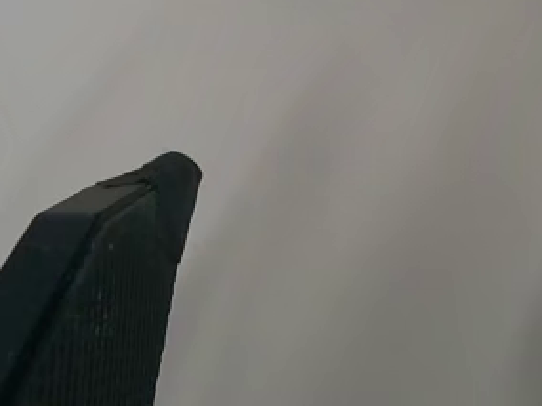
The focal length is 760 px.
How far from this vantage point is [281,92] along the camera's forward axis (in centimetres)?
18.5

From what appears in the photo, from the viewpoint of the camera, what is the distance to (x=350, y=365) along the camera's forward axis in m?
0.150

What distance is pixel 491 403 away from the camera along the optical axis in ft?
0.481

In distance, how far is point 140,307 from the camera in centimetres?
8.7

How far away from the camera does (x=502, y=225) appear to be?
0.161 metres

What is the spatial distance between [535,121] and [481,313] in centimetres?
4.8

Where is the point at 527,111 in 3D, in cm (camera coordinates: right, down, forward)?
(6.0, -2.1, 17.0)

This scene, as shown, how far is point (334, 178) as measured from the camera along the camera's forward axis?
173mm

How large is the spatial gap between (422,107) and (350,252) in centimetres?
4.0

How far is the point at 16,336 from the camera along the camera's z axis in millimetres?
67

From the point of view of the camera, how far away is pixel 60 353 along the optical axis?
69mm

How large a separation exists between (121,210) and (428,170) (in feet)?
0.333

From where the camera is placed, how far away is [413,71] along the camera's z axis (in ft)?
0.591

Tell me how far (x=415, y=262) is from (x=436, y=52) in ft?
0.179

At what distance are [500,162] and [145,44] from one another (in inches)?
3.73

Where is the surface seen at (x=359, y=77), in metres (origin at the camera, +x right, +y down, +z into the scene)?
(0.022, -0.031, 0.183)

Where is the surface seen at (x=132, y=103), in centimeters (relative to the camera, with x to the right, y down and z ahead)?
(-3.3, -2.5, 19.0)
